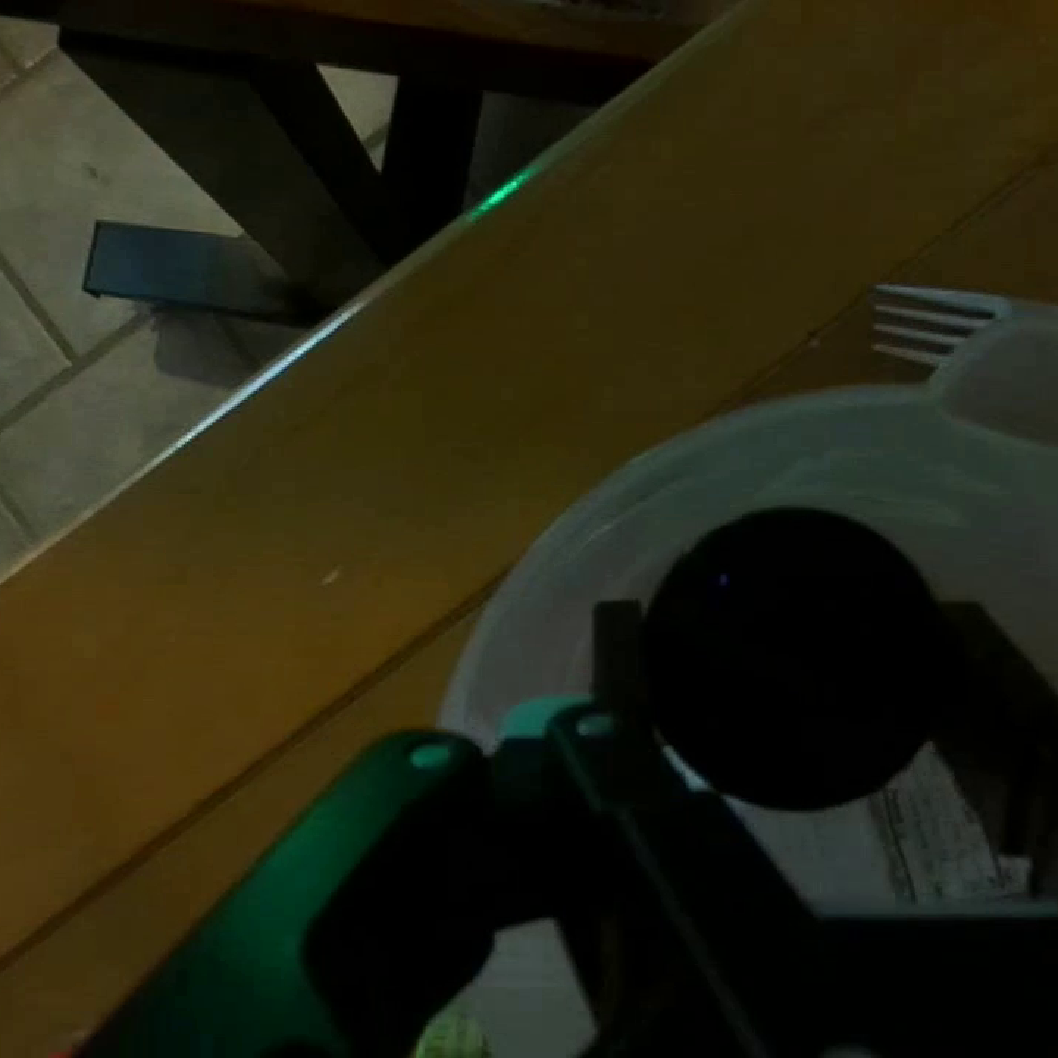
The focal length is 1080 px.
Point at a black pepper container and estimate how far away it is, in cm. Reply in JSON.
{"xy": [789, 647], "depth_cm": 15.9}
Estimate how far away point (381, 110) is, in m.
1.19
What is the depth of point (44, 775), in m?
0.29
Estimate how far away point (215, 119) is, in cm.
61.8
